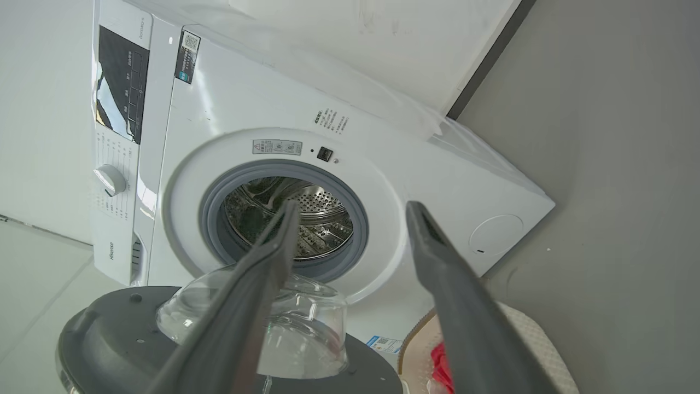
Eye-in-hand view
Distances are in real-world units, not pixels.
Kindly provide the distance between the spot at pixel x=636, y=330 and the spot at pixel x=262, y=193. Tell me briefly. 37.0 in or so.
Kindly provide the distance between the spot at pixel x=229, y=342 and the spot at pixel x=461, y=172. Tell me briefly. 18.9 in or so.
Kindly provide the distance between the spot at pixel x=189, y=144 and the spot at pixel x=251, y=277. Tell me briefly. 17.2 in or so.
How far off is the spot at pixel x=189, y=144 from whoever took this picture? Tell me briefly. Depth: 17.2 in.
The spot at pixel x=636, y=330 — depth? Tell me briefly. Looks like 14.7 in.
